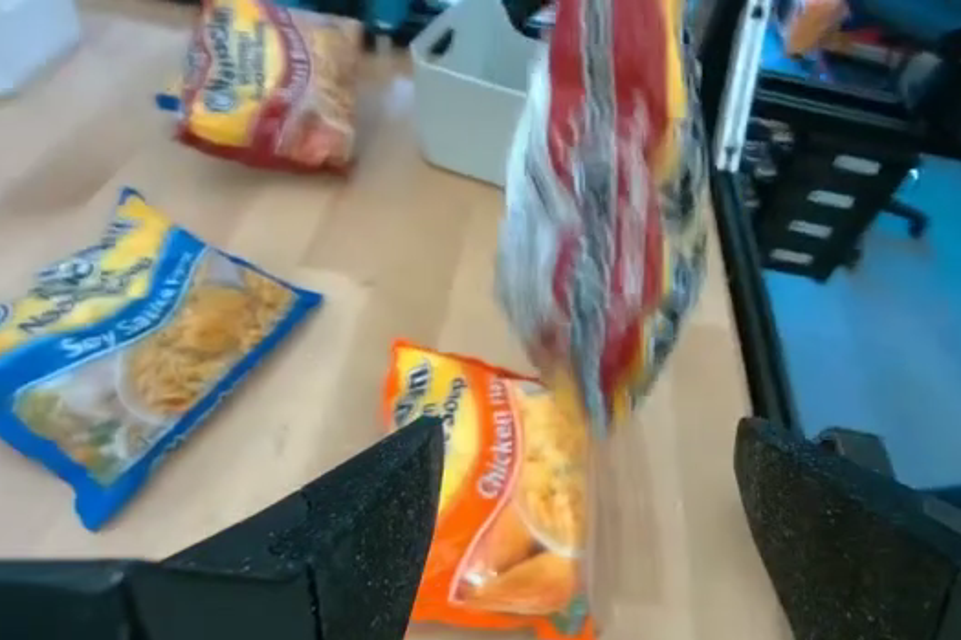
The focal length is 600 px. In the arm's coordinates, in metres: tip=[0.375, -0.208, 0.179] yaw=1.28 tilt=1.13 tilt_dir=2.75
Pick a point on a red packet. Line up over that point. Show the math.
Red packet: pixel (602, 202)
Where the gripper would land: below the picture
Error right in the picture: about 0.004 m
Error up in the picture: about 0.057 m
Picture right, in the arm's axes = (cos(yaw), sin(yaw)) = (cos(1.28), sin(1.28)) = (0.287, 0.958)
Picture up, in the arm's axes = (-sin(yaw), cos(yaw)) = (-0.958, 0.287)
Move = error right * picture right + error up * picture up = 0.004 * (0.287, 0.958) + 0.057 * (-0.958, 0.287) = (-0.053, 0.020) m
Goal = tip + move = (0.375, -0.208) + (-0.053, 0.020) = (0.322, -0.188) m
Distance to move = sqrt((-0.053)^2 + 0.020^2) = 0.057 m
Already lined up (within 0.02 m)? 0.057 >= 0.02, so no
